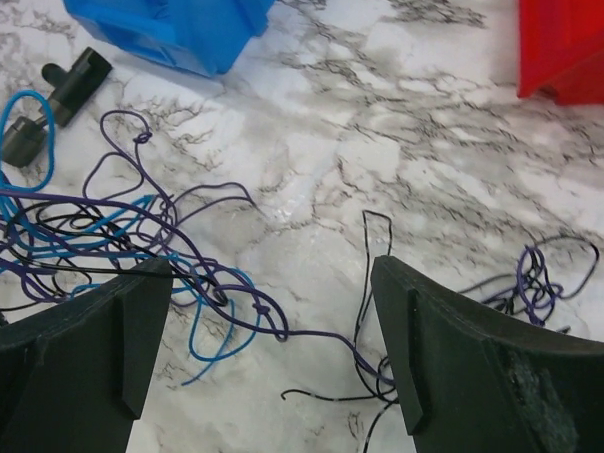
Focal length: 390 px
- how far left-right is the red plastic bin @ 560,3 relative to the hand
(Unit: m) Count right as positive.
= 0.149
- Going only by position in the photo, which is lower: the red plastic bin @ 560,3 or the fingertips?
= the fingertips
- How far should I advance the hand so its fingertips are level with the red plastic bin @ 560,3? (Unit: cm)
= 13.1
